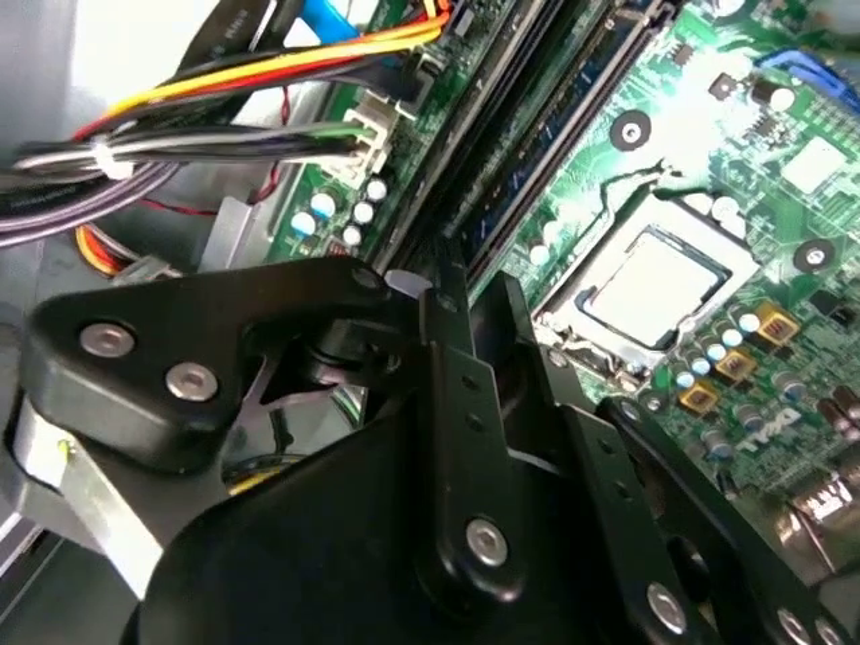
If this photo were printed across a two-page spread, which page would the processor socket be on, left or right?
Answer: right
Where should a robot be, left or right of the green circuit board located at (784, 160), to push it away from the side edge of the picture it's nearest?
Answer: right
